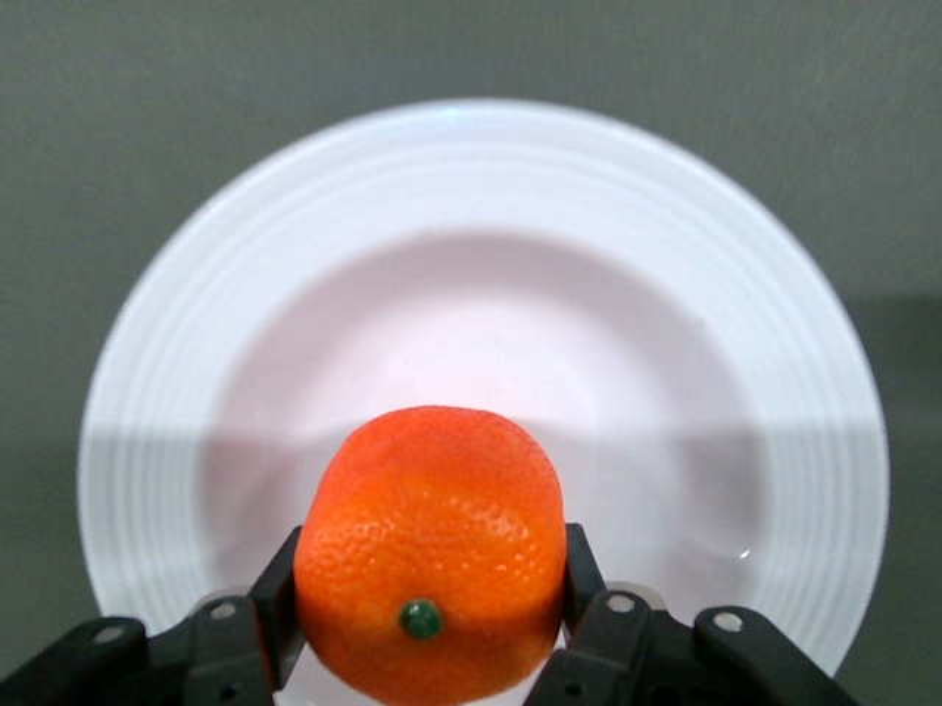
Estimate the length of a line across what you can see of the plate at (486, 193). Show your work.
True size ≈ 21.2 cm
Opposite edges: (104, 351), (878, 400)
Size in the image = √((878 - 104)² + (400 - 351)²) = 776 px
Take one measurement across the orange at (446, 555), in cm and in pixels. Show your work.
True size ≈ 6.1 cm
Opposite edges: (295, 555), (565, 555)
Size in the image = 565 - 295 = 270 px
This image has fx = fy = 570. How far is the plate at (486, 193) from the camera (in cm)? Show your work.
Depth = focal length · true size / size in the image = 570 · 21.2 / 776 = 15.6 cm
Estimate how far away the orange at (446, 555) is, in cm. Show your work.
Depth = focal length · true size / size in the image = 570 · 6.1 / 270 = 12.9 cm
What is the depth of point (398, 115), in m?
0.145
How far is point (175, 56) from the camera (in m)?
0.166
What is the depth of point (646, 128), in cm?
16.9
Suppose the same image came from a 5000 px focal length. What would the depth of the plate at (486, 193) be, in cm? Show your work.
Depth = focal length · true size / size in the image = 5000 · 21.2 / 776 = 136.6 cm
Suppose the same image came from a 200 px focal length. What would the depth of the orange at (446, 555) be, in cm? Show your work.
Depth = focal length · true size / size in the image = 200 · 6.1 / 270 = 4.5 cm
